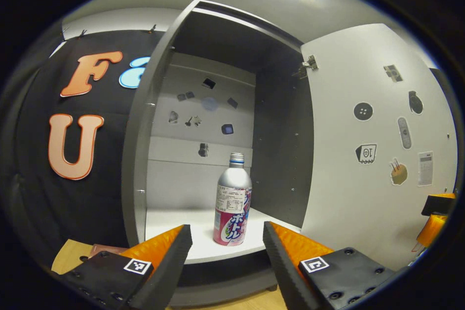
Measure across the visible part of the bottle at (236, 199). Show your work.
Physical size: about 5.9 cm
Endpoints: (216, 197), (250, 201)
Apparent size = sqrt((250 - 216)^2 + (201 - 197)^2) = 34 px
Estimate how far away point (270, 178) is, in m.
0.465
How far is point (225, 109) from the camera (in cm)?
52.4
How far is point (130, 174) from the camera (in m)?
0.143
